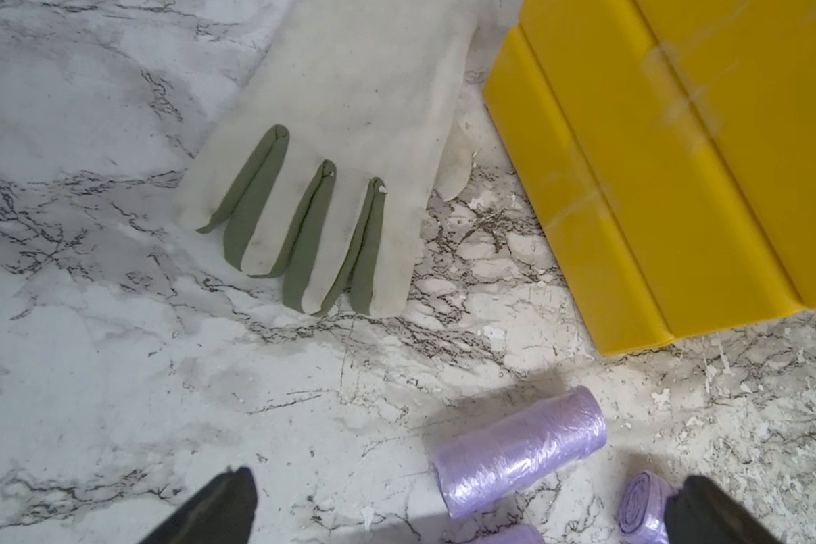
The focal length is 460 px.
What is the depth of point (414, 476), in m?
0.261
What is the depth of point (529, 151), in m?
0.309
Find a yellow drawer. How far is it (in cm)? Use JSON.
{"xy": [588, 245], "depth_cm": 27.8}
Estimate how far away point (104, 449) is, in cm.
23.0
